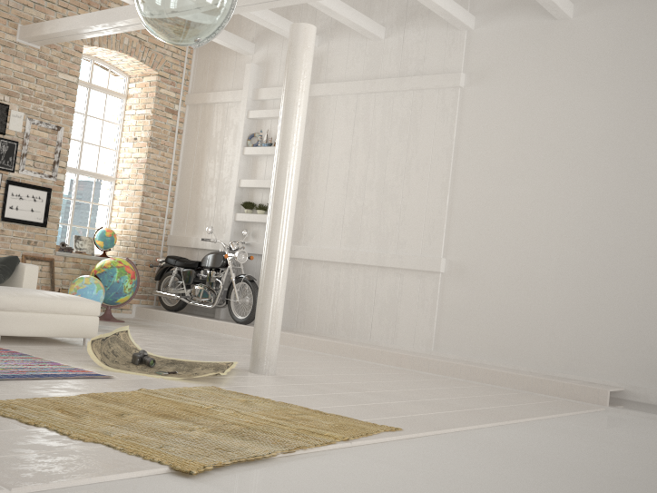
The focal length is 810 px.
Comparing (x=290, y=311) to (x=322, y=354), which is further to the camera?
(x=290, y=311)

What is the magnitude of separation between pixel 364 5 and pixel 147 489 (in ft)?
29.4

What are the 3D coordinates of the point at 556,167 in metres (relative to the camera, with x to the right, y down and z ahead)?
(2.48, -0.87, 9.23)

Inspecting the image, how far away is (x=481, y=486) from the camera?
155 inches

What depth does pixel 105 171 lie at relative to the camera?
12153 millimetres

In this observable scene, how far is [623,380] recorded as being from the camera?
8.63 meters

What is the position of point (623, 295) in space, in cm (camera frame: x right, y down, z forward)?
(299, 49, 871)

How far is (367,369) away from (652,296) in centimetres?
293

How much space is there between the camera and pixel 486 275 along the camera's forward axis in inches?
376

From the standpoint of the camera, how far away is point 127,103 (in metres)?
12.3

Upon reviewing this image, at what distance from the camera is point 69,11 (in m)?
10.6

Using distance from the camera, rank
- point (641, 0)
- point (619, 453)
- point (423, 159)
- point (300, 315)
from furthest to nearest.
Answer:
point (300, 315), point (423, 159), point (641, 0), point (619, 453)

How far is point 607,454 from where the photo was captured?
215 inches

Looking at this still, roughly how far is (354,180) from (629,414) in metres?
4.36

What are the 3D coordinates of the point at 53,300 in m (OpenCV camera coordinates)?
(-2.43, 0.49, 6.96)

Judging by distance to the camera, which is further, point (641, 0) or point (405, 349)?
point (405, 349)

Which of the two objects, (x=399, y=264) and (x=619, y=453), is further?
(x=399, y=264)

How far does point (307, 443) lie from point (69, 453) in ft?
4.39

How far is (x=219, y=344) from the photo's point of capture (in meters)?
9.37

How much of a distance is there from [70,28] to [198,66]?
3.37 metres

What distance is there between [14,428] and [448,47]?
309 inches

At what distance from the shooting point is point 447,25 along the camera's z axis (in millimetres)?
10143

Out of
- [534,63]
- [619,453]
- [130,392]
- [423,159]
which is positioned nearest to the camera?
[130,392]
